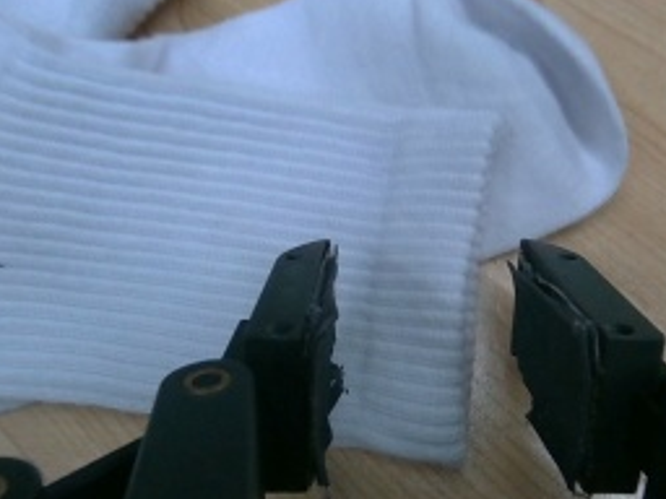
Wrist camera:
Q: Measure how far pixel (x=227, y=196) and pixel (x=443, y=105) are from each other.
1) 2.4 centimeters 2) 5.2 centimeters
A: 2
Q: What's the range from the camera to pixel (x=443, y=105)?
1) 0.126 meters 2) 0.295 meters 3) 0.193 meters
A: 1
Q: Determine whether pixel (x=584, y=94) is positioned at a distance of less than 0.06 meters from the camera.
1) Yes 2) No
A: 2
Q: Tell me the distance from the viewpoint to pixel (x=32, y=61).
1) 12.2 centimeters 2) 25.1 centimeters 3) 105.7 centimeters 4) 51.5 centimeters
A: 1
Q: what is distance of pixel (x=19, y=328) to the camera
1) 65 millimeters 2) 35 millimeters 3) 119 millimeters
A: 3
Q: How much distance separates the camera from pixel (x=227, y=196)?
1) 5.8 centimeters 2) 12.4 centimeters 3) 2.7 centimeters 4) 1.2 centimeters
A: 2
